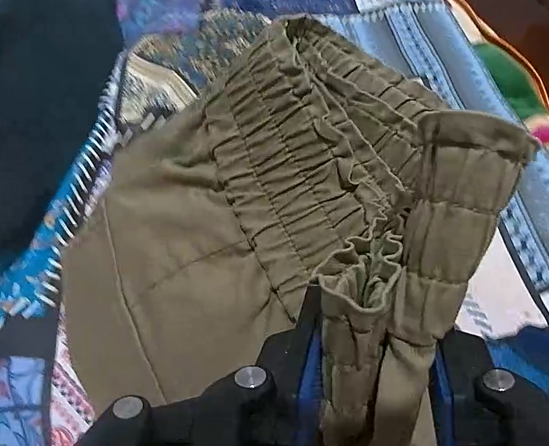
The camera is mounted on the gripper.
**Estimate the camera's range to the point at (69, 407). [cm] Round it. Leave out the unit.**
18

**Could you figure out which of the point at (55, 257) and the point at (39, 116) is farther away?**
point at (39, 116)

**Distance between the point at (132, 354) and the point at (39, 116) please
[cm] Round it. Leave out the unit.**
29

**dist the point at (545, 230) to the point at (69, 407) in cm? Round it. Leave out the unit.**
37

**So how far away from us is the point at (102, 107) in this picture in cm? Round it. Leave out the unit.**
34

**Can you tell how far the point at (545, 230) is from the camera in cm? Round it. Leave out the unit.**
30

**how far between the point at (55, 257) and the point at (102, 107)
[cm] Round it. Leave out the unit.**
15

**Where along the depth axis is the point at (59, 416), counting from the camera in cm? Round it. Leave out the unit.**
17

